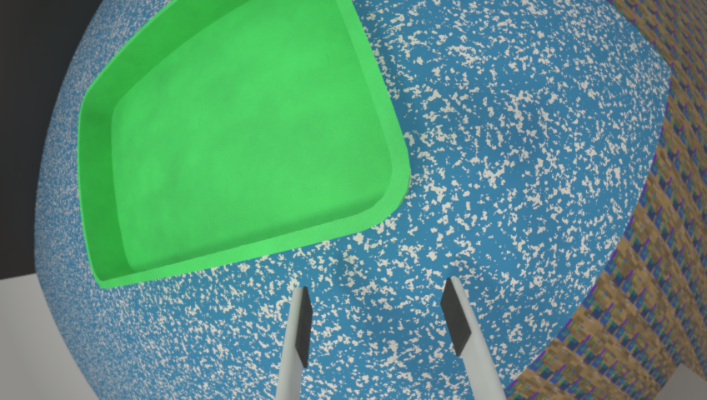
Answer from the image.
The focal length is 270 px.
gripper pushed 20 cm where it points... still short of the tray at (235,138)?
No.
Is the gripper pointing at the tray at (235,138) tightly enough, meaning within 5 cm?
No.
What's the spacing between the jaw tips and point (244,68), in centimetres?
17.4 cm.
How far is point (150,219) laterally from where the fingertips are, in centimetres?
Left by 19.0 cm.
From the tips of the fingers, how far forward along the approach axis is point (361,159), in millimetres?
61 mm.
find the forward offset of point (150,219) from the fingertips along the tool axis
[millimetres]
82 mm.
